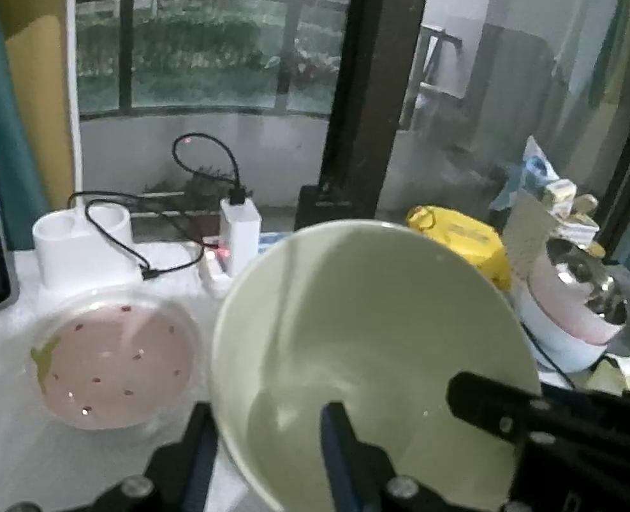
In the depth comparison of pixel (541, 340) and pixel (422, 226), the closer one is pixel (541, 340).
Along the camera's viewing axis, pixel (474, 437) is 0.131 m out.
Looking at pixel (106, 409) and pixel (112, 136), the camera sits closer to pixel (106, 409).
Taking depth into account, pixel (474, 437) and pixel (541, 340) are 0.247 m apart.
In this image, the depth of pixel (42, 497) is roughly 0.162 m.
